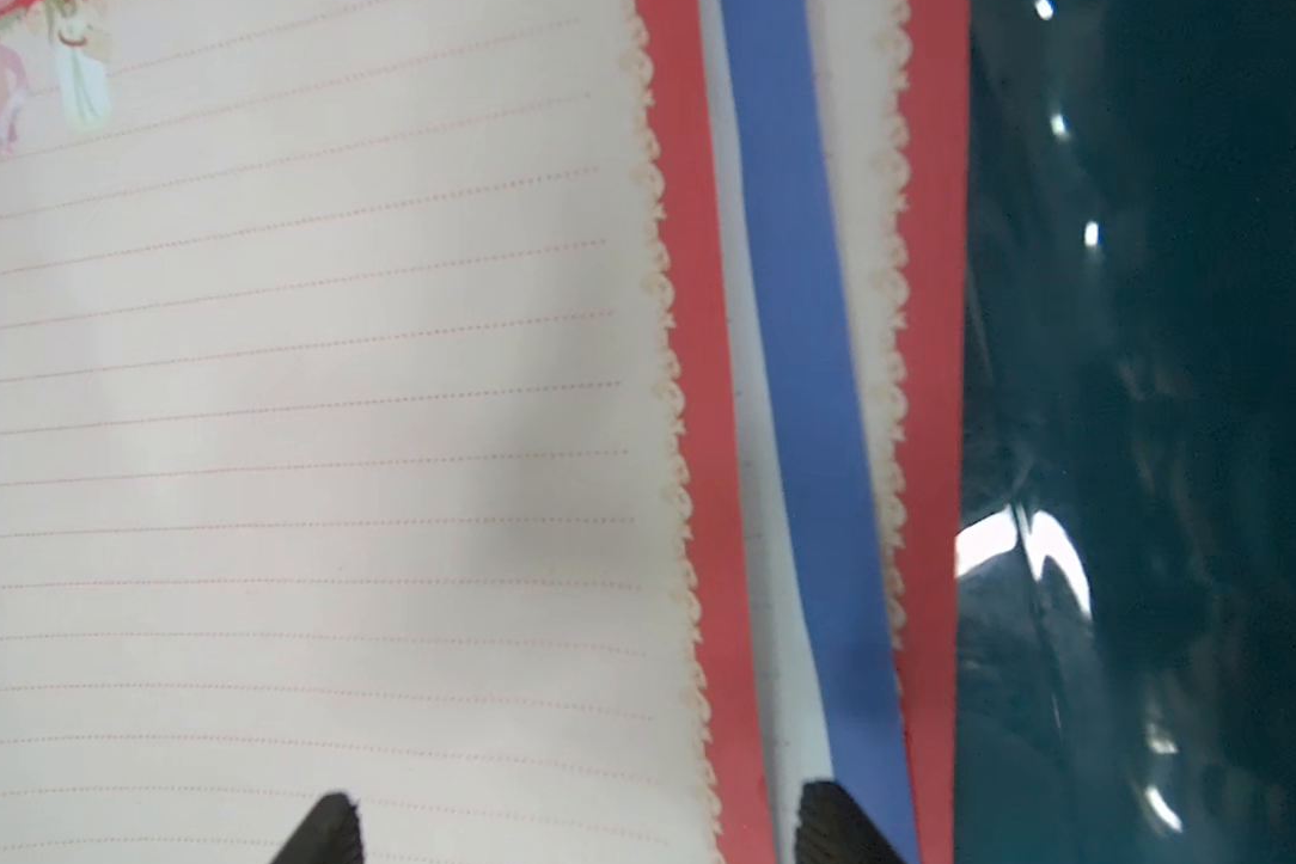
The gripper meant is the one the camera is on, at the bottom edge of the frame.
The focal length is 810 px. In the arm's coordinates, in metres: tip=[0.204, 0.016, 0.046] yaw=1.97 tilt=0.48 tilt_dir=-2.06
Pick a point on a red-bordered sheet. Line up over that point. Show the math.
Red-bordered sheet: pixel (250, 47)
Going straight down, the gripper lands at: (625, 736)
Gap right in the image ≈ -0.059 m
Gap up in the image ≈ 0.094 m
Image right, in the arm's axes = (cos(yaw), sin(yaw)) = (cos(1.97), sin(1.97)) = (-0.389, 0.921)
Image up, in the arm's axes = (-sin(yaw), cos(yaw)) = (-0.921, -0.389)
Move = gap right × image right + gap up × image up = -0.059 × (-0.389, 0.921) + 0.094 × (-0.921, -0.389) = (-0.064, -0.091) m
Target = tip + move = (0.204, 0.016) + (-0.064, -0.091) = (0.140, -0.075) m
Distance to move = √((-0.064)² + (-0.091)²) = 0.111 m
Already lined up (within 0.02 m)? 0.111 ≥ 0.02, so no
